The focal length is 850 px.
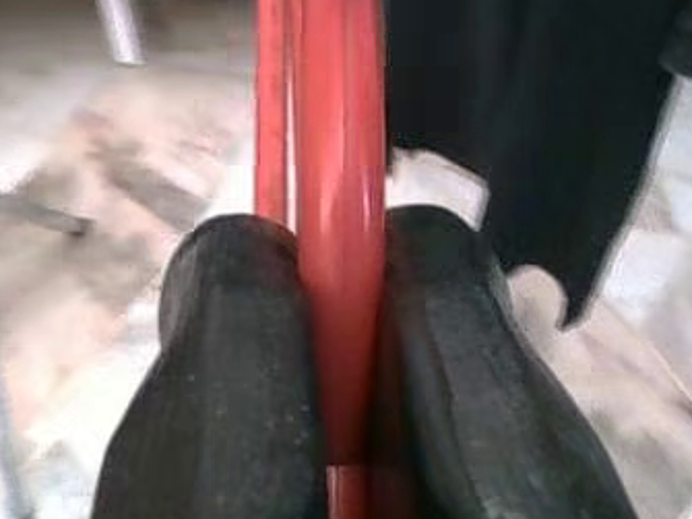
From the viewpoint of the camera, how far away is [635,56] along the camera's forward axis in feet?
1.974

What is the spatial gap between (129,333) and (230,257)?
38.46 inches

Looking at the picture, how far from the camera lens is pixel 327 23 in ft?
0.274

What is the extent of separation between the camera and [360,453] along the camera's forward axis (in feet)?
0.270

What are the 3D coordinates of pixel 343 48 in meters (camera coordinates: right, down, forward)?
(0.000, -0.021, 0.083)

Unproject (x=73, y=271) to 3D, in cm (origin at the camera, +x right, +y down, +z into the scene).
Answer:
(-36.3, 1.7, 108.3)

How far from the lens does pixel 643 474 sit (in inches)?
35.31

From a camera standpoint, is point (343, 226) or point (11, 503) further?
point (11, 503)

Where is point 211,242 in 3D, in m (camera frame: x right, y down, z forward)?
(-0.014, -0.002, 0.084)

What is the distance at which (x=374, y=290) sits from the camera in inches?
3.20

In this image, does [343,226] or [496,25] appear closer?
[343,226]

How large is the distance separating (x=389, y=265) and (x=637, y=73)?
0.582m

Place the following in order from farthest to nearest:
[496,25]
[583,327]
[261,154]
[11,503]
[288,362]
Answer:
[583,327]
[11,503]
[496,25]
[261,154]
[288,362]

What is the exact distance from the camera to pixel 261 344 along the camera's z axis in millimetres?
69

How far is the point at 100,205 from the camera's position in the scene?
3.803 ft

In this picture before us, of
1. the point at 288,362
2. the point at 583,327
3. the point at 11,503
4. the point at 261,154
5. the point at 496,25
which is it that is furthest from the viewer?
the point at 583,327

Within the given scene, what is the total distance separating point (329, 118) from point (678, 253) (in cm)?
105.8

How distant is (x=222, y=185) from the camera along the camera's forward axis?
117.2cm

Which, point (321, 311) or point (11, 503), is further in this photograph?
point (11, 503)

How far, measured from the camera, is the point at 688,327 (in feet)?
3.274

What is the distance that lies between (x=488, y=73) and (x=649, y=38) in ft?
0.616

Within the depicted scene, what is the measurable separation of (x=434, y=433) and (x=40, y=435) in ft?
3.142
